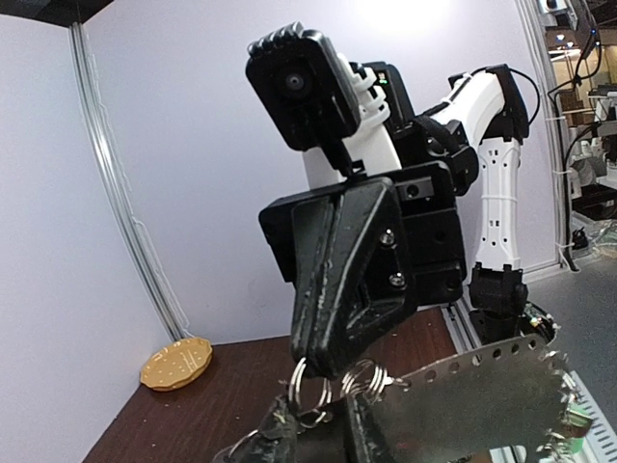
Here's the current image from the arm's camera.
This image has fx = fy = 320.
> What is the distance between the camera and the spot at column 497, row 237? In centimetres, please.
The camera is 41.5 cm from the spot at column 497, row 237.
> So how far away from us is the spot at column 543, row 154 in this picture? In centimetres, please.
The depth is 56.0 cm.
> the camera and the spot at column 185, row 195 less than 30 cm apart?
no
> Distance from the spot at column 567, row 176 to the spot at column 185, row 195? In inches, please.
33.6 in or so.
